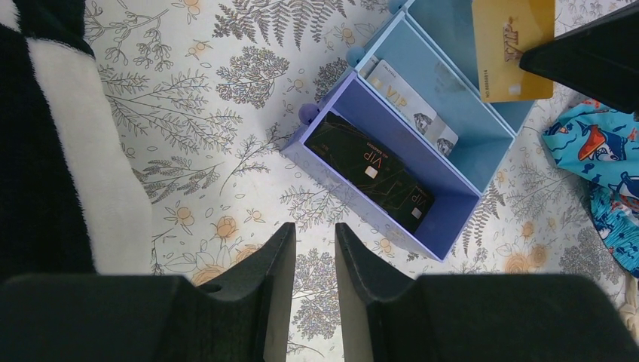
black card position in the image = <369, 173>
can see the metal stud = 0
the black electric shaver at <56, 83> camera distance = Not in this picture
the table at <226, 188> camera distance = 29.6 cm
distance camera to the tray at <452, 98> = 32.3 cm
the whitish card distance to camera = 34.3 cm
